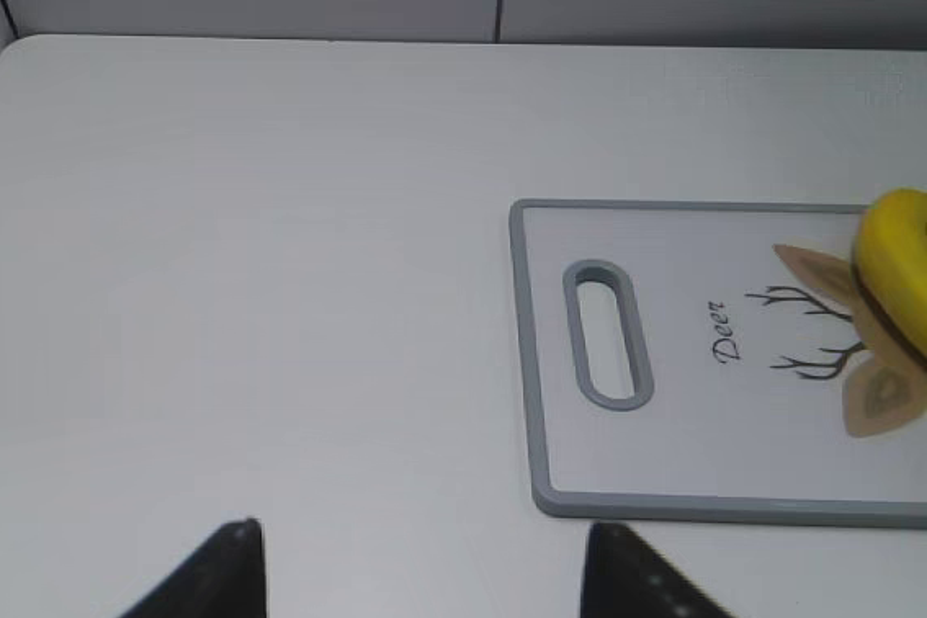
[request] Along the line the hand is pointing, how far ahead of the fingertips does the grey-rimmed board located at (736, 440) lie?
[reply] The grey-rimmed board located at (736, 440) is 26.2 cm ahead.
[request] Which way should the end effector shift to line up with the grey-rimmed board located at (736, 440), left or right?
[reply] The grey-rimmed board located at (736, 440)? right.
